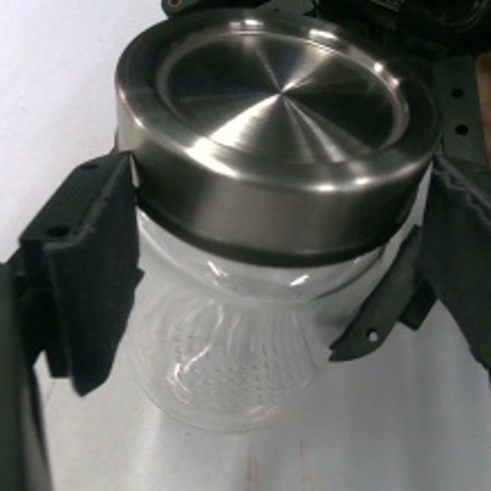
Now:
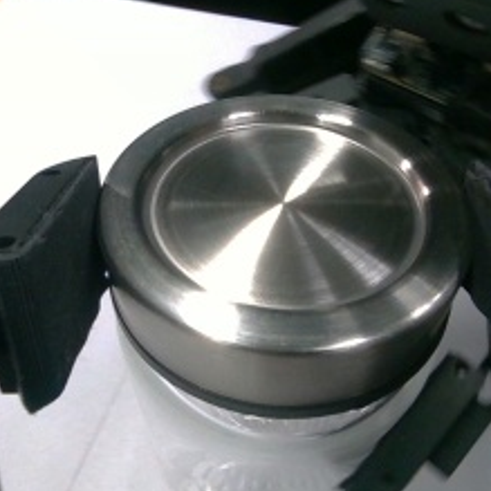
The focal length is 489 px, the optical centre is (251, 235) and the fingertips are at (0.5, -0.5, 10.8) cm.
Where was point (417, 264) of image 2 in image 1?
[392, 146]
